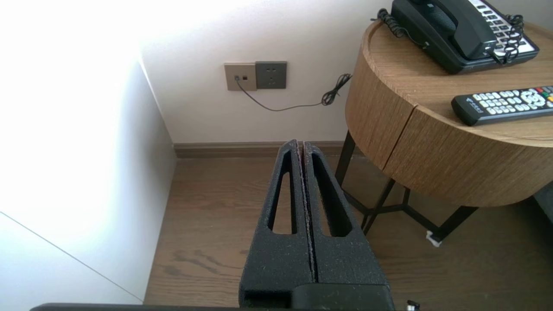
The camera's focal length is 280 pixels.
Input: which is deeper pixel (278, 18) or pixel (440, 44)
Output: Pixel (278, 18)
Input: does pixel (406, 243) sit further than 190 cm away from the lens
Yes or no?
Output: No
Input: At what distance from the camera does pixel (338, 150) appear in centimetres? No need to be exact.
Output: Approx. 105 cm
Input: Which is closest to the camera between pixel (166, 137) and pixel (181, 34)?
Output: Pixel (181, 34)
